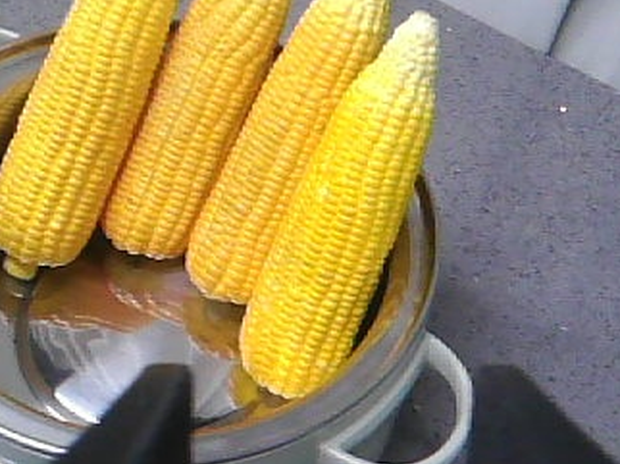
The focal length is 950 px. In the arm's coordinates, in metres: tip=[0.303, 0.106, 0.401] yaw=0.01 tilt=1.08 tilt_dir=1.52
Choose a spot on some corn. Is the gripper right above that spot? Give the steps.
Corn: at (318, 280)
Spot straight below the gripper: below the picture
Gap right in the picture ≈ 0.022 m
Gap up in the picture ≈ 0.178 m
Picture right, in the arm's axes = (cos(yaw), sin(yaw)) = (cos(0.01), sin(0.01)) = (1.000, 0.010)
Picture up, in the arm's axes = (-sin(yaw), cos(yaw)) = (-0.010, 1.000)
Move = gap right × picture right + gap up × picture up = 0.022 × (1.000, 0.010) + 0.178 × (-0.010, 1.000) = (0.020, 0.178) m
New position = tip + move = (0.303, 0.106) + (0.020, 0.178) = (0.323, 0.284) m
Distance to move = √(0.020² + 0.178²) = 0.179 m
Lined up (within 0.02 m)? 0.179 ≥ 0.02, so no
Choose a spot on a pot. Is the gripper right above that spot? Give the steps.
Pot: at (280, 463)
Spot straight below the gripper: below the picture
Gap right in the picture ≈ 0.009 m
Gap up in the picture ≈ 0.094 m
Picture right, in the arm's axes = (cos(yaw), sin(yaw)) = (cos(0.01), sin(0.01)) = (1.000, 0.010)
Picture up, in the arm's axes = (-sin(yaw), cos(yaw)) = (-0.010, 1.000)
Move = gap right × picture right + gap up × picture up = 0.009 × (1.000, 0.010) + 0.094 × (-0.010, 1.000) = (0.008, 0.094) m
New position = tip + move = (0.303, 0.106) + (0.008, 0.094) = (0.311, 0.200) m
Distance to move = √(0.008² + 0.094²) = 0.094 m
Lined up (within 0.02 m)? 0.094 ≥ 0.02, so no
